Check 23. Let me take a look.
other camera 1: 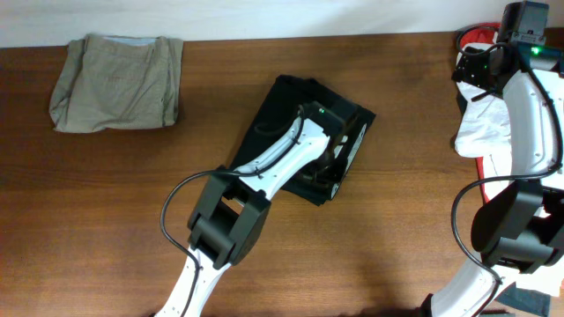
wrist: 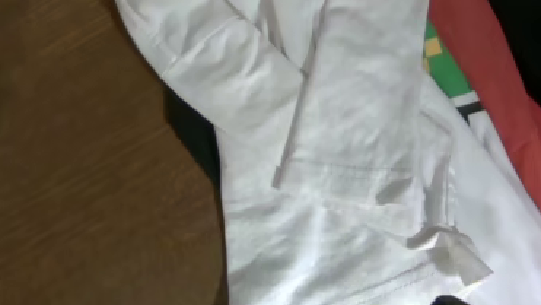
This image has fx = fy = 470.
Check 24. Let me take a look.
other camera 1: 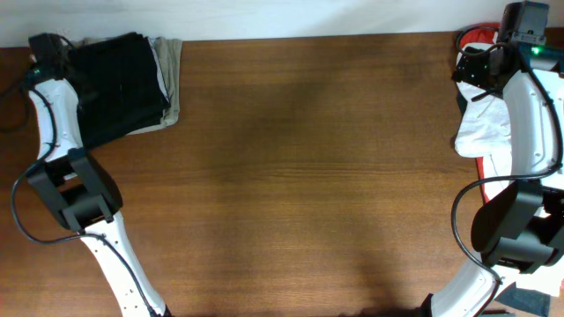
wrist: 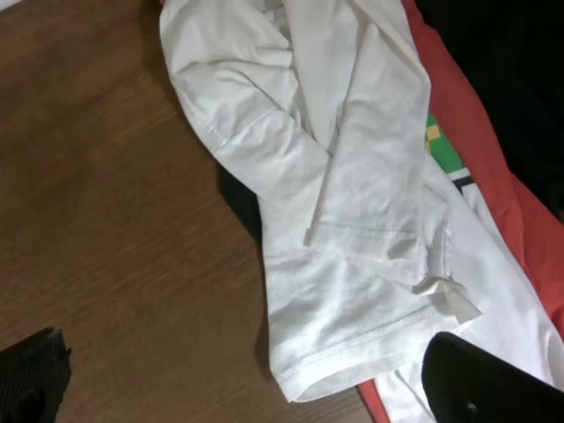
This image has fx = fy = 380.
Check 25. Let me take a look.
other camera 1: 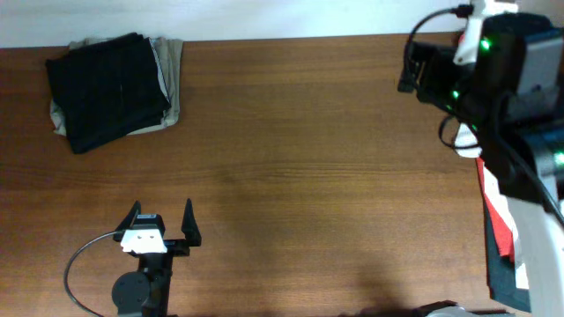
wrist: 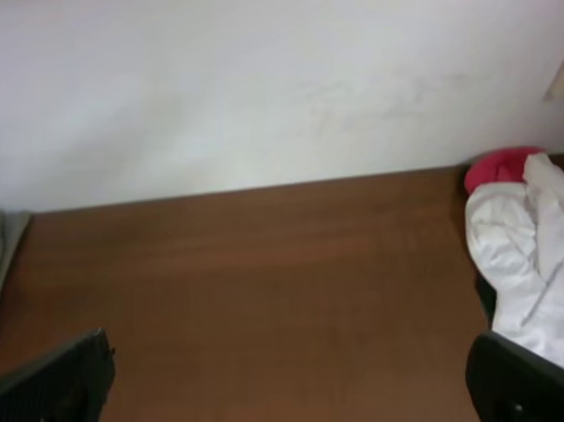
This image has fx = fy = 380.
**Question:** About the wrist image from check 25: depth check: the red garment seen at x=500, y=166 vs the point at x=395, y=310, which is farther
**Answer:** red garment seen at x=500, y=166

